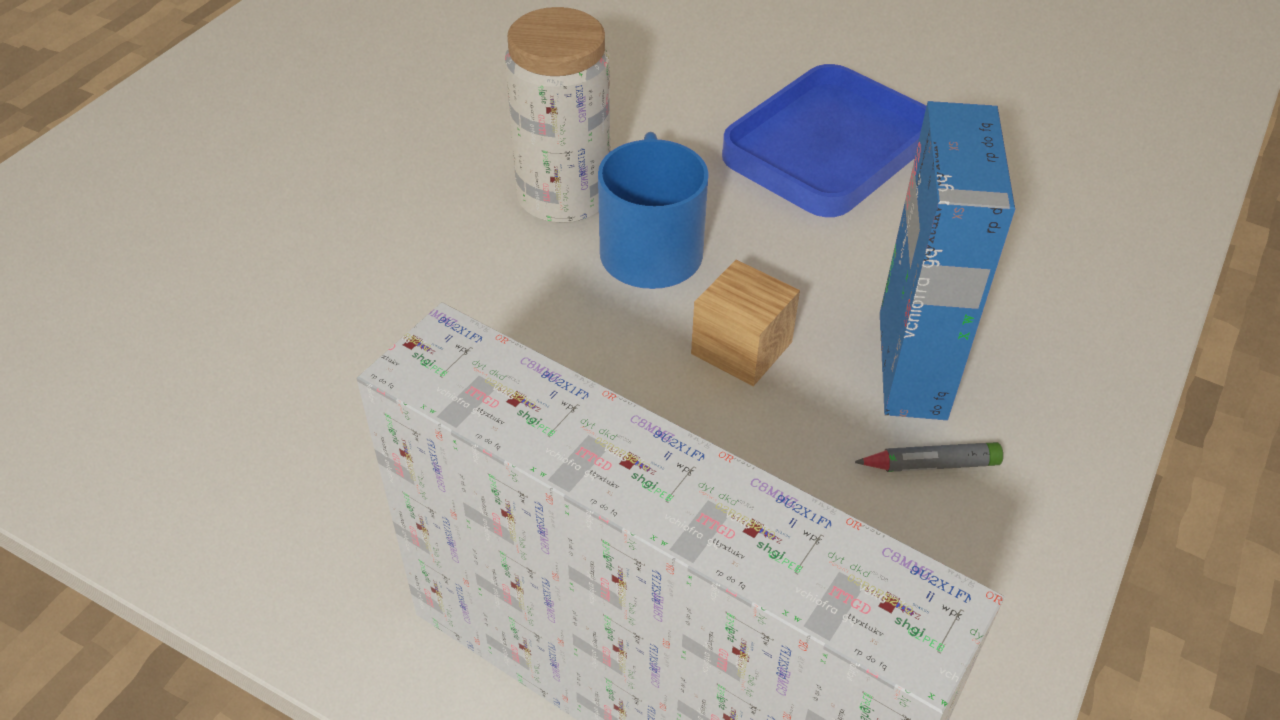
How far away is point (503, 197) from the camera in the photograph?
3.084 ft

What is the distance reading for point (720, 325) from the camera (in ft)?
2.587

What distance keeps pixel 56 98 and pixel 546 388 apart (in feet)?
7.727

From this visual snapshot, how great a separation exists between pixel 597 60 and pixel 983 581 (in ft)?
1.419

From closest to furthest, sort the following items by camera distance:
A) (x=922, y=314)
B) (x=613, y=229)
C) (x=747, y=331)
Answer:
1. (x=922, y=314)
2. (x=747, y=331)
3. (x=613, y=229)

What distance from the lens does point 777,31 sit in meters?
1.105

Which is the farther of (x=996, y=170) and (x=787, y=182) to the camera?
(x=787, y=182)

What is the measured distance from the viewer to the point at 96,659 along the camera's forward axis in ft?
5.303

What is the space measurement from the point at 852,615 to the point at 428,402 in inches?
8.04

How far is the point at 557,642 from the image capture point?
1.938ft

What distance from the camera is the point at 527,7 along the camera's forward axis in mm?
1129

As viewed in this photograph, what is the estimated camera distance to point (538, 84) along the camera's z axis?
82.1cm

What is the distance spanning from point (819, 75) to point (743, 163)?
143 mm

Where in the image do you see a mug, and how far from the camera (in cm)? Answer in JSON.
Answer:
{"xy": [652, 231], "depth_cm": 83.0}

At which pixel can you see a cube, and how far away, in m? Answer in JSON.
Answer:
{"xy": [744, 322], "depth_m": 0.777}

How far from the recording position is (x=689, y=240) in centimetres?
85.0

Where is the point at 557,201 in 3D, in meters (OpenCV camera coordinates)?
(-0.063, -0.120, 0.897)

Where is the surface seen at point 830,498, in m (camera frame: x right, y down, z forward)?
(0.120, 0.087, 0.746)

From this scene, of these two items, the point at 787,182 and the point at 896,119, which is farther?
the point at 896,119
